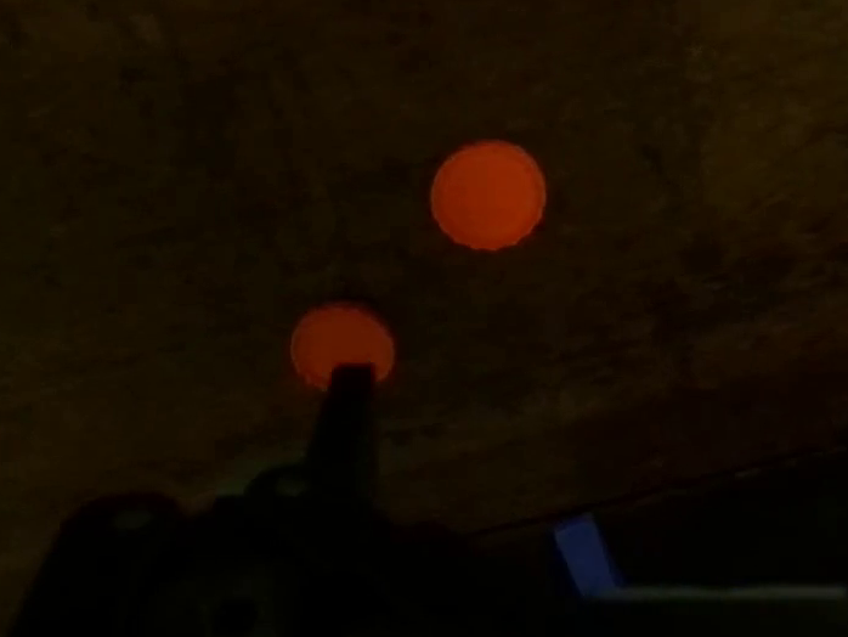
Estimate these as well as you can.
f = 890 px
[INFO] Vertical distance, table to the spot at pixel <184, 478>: 0 cm
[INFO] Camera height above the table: 22 cm
